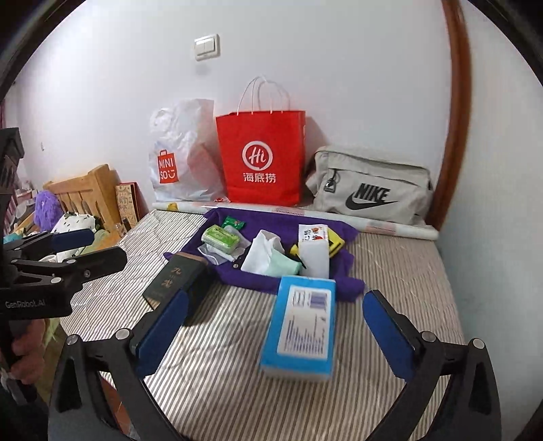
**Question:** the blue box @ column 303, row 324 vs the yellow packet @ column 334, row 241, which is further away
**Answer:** It would be the yellow packet.

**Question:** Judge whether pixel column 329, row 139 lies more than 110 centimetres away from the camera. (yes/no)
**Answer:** no

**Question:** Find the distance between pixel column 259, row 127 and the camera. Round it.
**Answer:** Around 49 centimetres.

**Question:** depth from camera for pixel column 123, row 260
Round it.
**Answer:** 12 centimetres or so.

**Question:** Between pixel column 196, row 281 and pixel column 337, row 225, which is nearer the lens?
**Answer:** Pixel column 196, row 281 is in front.

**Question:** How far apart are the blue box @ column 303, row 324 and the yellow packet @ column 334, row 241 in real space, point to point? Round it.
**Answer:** Approximately 21 centimetres.

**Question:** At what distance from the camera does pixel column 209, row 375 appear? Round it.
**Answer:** I'd estimate 25 centimetres.

